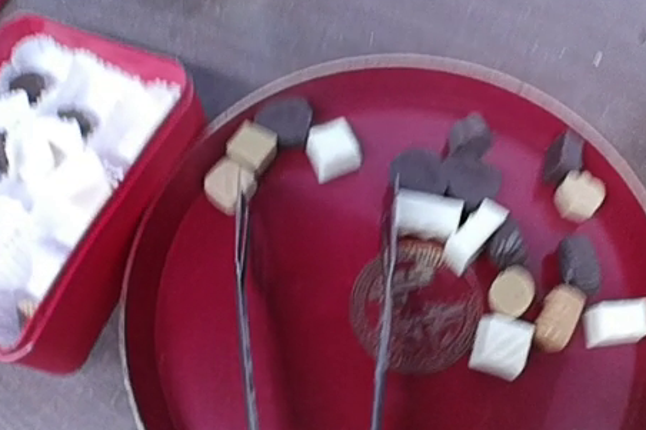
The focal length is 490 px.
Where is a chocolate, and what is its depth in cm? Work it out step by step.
Location: (565, 153)
Edges: (562, 180), (565, 131)
Apparent size = √((565 - 562)² + (180 - 131)²) = 49 px
Actual size ≈ 3.0 cm
Depth = focal length · actual size / apparent size = 490 · 3.0 / 49 = 30.0 cm
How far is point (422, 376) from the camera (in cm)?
23.5
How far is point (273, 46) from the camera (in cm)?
33.3
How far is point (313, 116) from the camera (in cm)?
29.4
